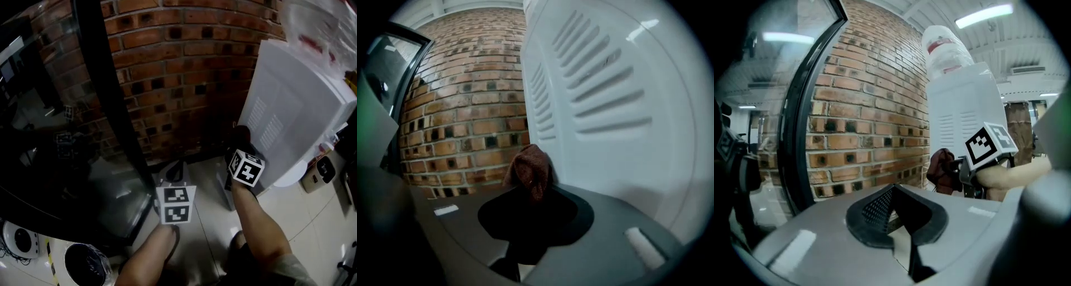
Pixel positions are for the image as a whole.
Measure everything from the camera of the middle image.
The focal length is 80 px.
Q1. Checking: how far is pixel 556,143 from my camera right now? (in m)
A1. 0.111

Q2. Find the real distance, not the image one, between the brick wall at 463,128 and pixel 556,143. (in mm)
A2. 331

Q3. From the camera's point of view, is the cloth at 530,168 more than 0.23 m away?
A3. No.

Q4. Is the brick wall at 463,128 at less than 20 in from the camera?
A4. Yes.

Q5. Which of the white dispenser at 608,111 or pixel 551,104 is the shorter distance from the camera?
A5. white dispenser at 608,111

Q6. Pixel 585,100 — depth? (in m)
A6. 0.055

